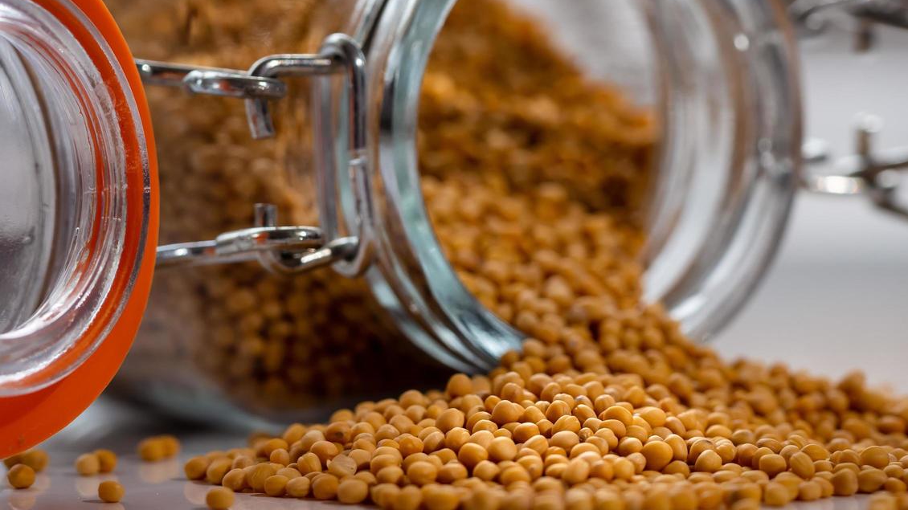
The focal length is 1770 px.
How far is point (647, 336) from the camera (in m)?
0.16
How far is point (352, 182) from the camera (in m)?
0.15
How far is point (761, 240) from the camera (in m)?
0.18
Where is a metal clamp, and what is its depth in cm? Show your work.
Position in the image: (329, 161)
Endpoints: (280, 55), (304, 270)
Span in pixels = sqrt((304 - 280)^2 + (270 - 55)^2) = 216 px
True span ≈ 1.8 cm
Depth = focal length * true span / span in pixels = 1770 * 1.8 / 216 = 14.8 cm
